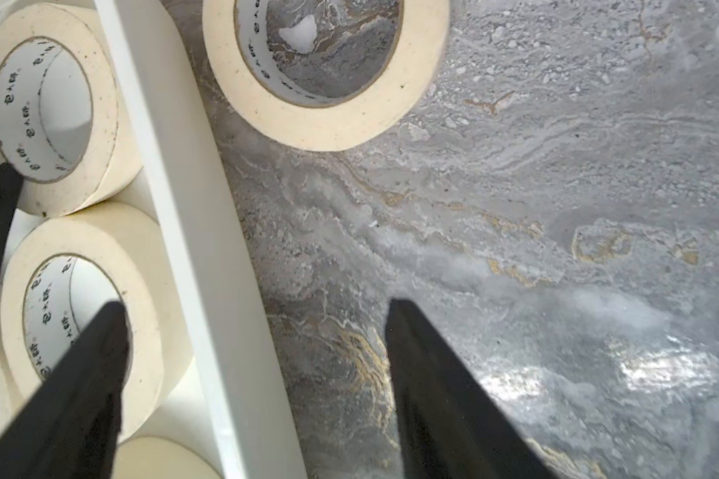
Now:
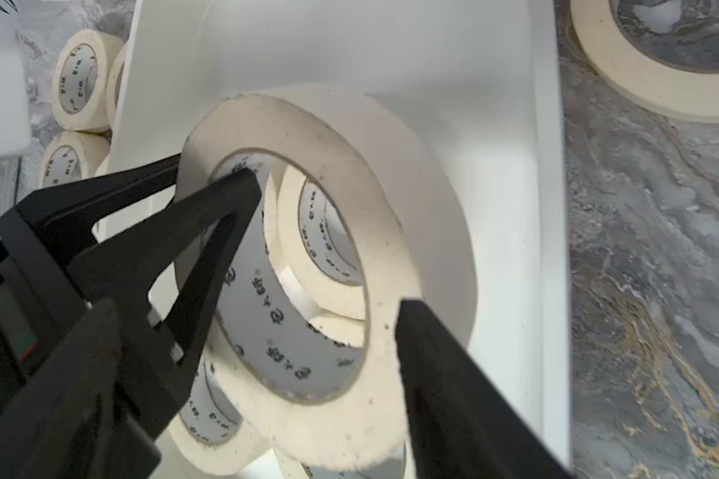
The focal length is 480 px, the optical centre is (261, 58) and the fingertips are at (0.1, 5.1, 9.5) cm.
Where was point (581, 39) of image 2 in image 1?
[226, 94]
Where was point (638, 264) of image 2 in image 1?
[348, 295]
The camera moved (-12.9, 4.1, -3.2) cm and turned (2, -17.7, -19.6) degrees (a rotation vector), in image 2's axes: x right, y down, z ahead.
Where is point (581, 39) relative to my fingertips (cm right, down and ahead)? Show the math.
In image 1: (226, 94)
Lens distortion: small
With the camera's turn undone = (226, 94) rotated by (-2, 17.7, 19.6) degrees = (360, 123)
Parallax in x = 360 - 581 = -221 px
Pixels from centre = 360 - 261 = 99 px
Depth = (focal length * move right - pixels from centre * move ahead) / parallax = (480 * (-12.9) - 99 * (-3.2)) / (-221) = (-6192 - (-316.8)) / (-221) = -5875.2 / (-221) = 26.6 cm
Right of the camera = (x - centre x) * depth / focal length = (581 - 261) * 26.6 / 480 = 17.7 cm
Down from the camera = (y - centre y) * depth / focal length = (39 - 58) * 26.6 / 480 = -1.1 cm
From the fingertips = (right, down, depth) - fingertips = (17.7, -1.1, 26.6) - (0.1, 5.1, 9.5) = (17.6, -6.2, 17.1) cm
If I closed now, would that point be between the fingertips? no
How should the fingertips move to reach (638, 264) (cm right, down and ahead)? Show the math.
In image 1: (348, 295)
Lens distortion: small
With the camera's turn undone = (348, 295) rotated by (-2, 17.7, 19.6) degrees = (414, 381)
Parallax in x = 414 - 638 = -224 px
Pixels from centre = 414 - 261 = 153 px
Depth = (focal length * move right - pixels from centre * move ahead) / parallax = (480 * (-12.9) - 153 * (-3.2)) / (-224) = (-6192 - (-489.6)) / (-224) = -5702.4 / (-224) = 25.5 cm
Right of the camera: about 20.1 cm
Down from the camera: about 10.2 cm
From the fingertips = (right, down, depth) - fingertips = (20.1, 10.2, 25.5) - (0.1, 5.1, 9.5) = (20.0, 5.1, 16.0) cm
If I closed now, would that point be between the fingertips? no
